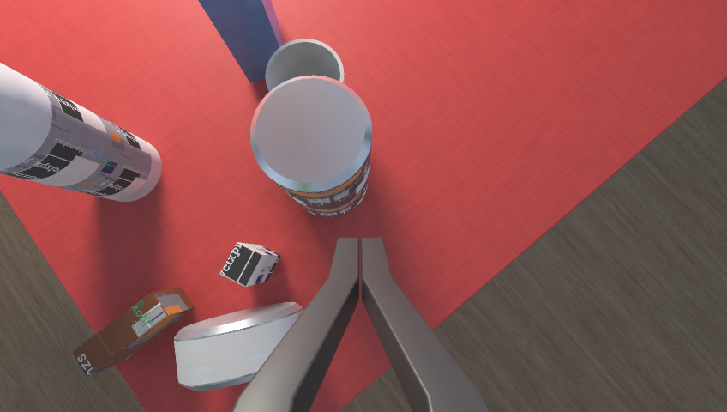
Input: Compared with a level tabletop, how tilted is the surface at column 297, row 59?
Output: 84 deg.
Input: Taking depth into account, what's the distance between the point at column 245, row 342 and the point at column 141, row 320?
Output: 9.7cm.
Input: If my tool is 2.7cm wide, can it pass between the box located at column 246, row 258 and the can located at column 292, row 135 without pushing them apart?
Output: Yes.
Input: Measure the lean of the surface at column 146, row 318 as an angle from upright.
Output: 90 deg.
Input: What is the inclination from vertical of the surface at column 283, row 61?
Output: 4 deg.
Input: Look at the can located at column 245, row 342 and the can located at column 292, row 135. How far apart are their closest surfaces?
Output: 6.9cm.
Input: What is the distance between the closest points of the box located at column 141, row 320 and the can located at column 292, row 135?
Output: 12.1cm.
